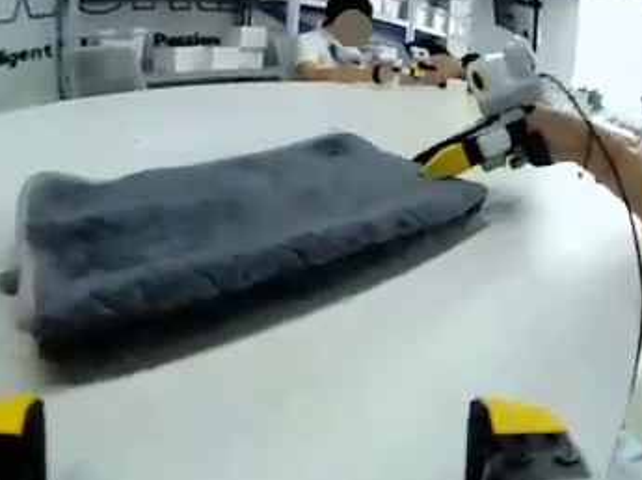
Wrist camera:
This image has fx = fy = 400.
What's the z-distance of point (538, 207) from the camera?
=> around 421 mm
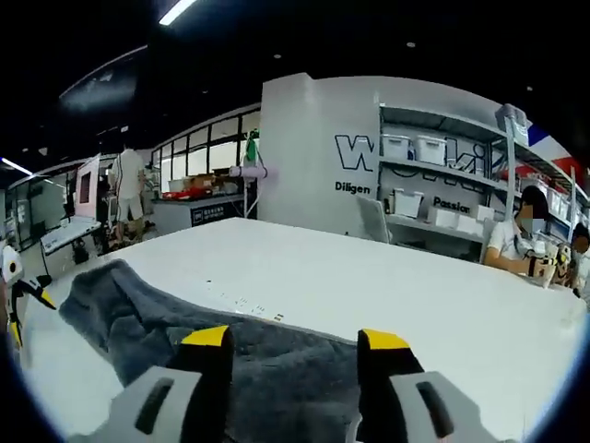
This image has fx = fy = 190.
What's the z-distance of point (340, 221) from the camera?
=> around 2482 mm
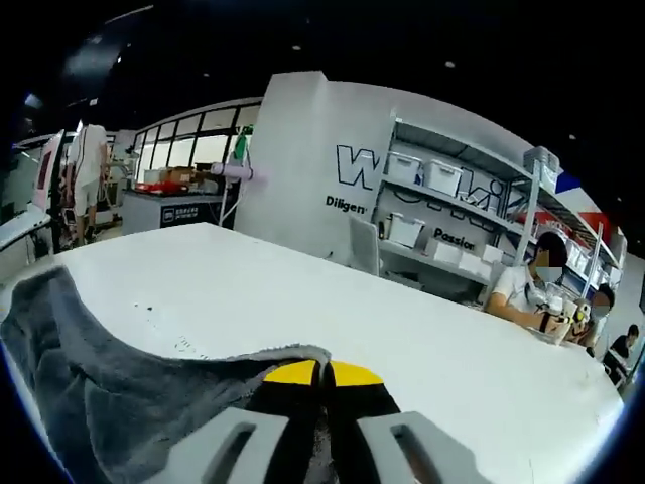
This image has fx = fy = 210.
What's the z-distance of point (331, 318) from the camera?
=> around 429 mm
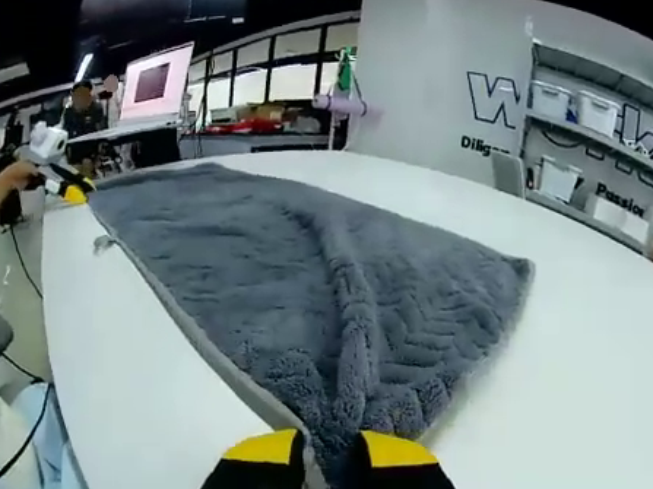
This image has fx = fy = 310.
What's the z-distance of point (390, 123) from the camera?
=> around 2750 mm
